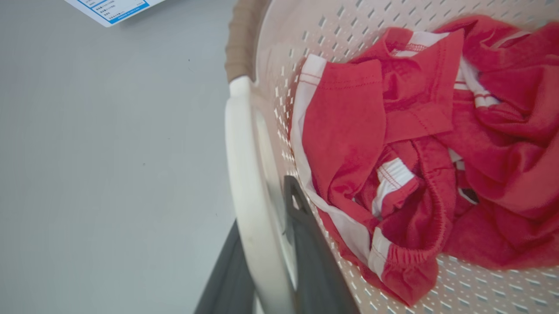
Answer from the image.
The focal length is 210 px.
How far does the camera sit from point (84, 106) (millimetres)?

199 mm

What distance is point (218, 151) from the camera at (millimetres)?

198 mm

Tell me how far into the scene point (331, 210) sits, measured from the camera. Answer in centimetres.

14.9 cm

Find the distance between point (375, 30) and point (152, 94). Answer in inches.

7.7 in

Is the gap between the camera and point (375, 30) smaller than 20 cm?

Yes

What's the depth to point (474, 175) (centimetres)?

15.0 cm

